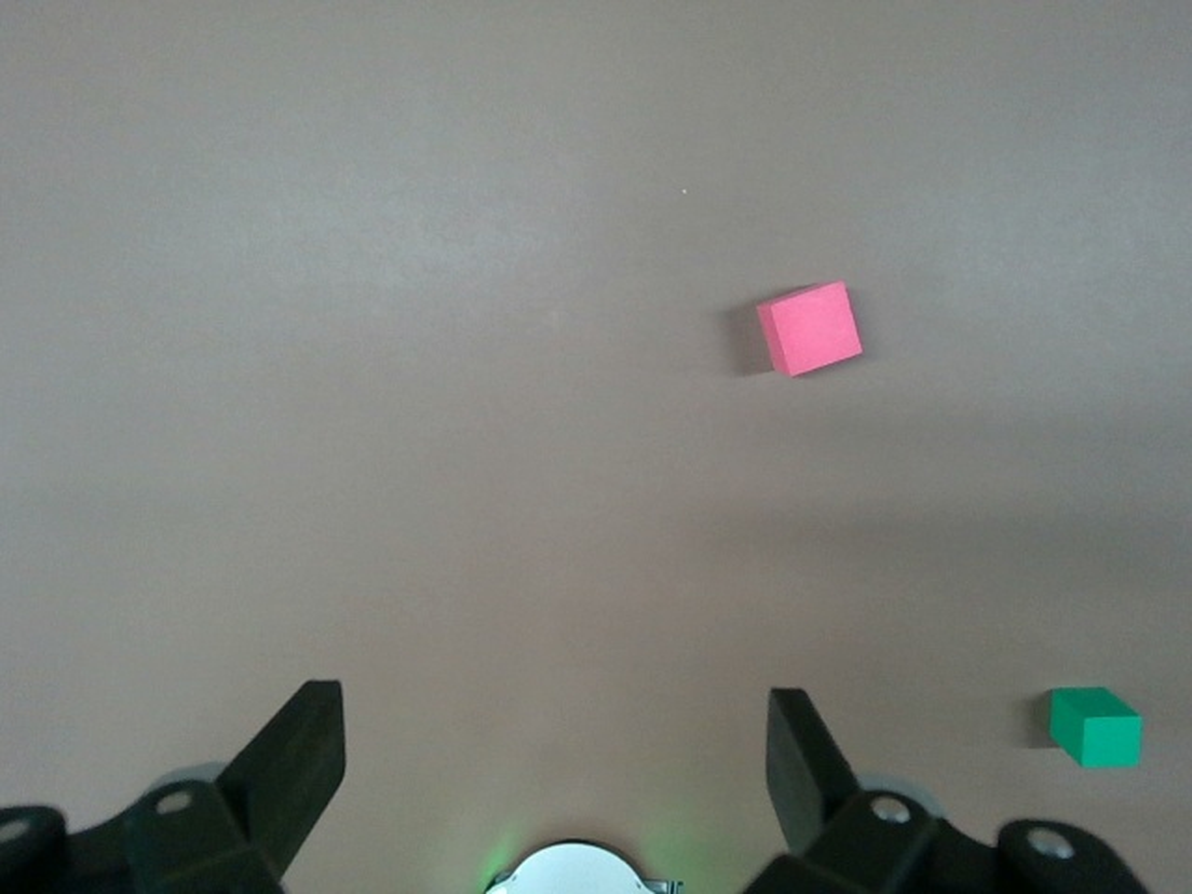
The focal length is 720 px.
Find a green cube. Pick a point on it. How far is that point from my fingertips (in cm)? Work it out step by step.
Where the fingertips would meet: pixel (556, 727), depth ≈ 16.4 cm
Green cube: pixel (1094, 725), depth ≈ 63.3 cm
Ahead = object depth − fingertip depth = 63.3 − 16.4 = 46.9 cm
Right of the fingertips ≈ 44.6 cm
Down from the fingertips ≈ 17.7 cm
Straight-line distance = √(ahead² + right² + down²) = √(46.9² + 44.6² + 17.7²) = 67.1 cm
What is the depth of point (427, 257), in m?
0.625
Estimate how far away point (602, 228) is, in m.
0.615
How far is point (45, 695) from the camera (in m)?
0.725
